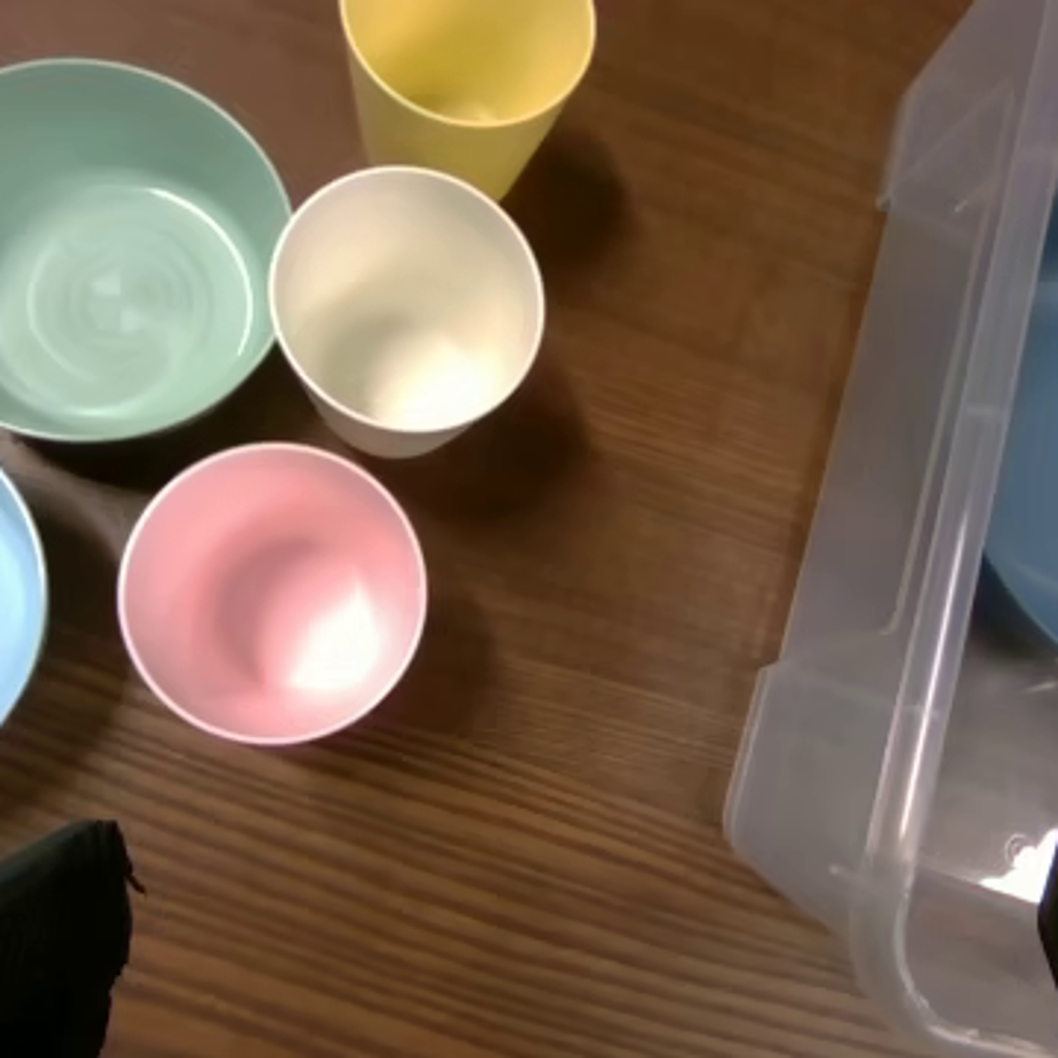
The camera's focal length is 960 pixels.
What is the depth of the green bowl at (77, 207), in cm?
29.7
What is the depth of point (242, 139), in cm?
29.8
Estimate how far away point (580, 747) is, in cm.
34.1
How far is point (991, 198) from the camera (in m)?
0.279
